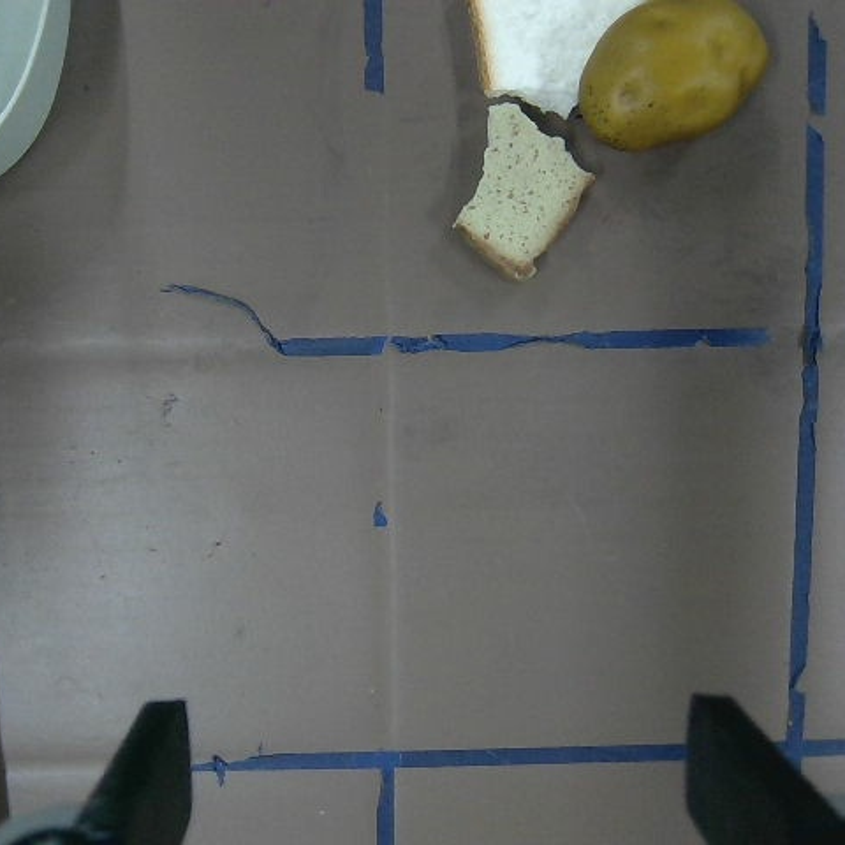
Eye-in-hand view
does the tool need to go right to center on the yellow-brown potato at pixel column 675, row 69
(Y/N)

Y

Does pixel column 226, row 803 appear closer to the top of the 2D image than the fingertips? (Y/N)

N

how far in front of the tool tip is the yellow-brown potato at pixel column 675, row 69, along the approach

~25 centimetres

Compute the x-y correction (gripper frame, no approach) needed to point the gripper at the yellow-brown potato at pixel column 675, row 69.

13 centimetres to the right / 20 centimetres up

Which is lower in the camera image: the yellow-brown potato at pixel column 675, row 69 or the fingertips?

the fingertips

